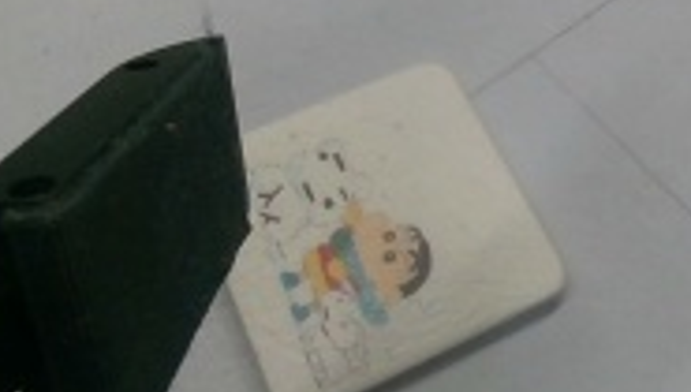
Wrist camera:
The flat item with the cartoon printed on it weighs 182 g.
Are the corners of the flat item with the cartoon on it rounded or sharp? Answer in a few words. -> Rounded corners
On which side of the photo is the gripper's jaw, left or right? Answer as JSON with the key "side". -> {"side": "left"}
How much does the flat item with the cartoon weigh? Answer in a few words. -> 182 g
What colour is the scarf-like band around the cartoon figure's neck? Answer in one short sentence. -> The band is blue.
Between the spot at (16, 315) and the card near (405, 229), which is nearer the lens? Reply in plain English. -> The card near (405, 229) and the spot at (16, 315) differ in depth, and the closer of them is the spot at (16, 315).
